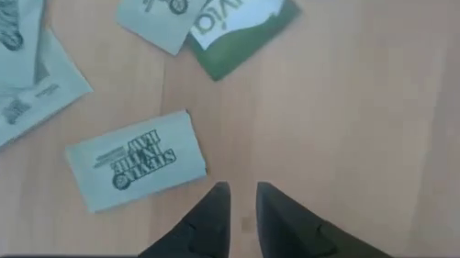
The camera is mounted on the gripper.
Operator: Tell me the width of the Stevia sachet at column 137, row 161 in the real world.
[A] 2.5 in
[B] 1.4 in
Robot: [B]
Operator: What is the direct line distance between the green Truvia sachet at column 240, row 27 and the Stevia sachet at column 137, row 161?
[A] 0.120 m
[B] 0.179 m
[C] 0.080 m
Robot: [C]
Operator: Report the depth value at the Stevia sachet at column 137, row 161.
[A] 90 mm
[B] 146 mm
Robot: [B]
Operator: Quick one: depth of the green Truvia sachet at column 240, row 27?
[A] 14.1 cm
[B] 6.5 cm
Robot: [A]
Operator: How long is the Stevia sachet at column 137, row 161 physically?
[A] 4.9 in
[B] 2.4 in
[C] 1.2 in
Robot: [B]
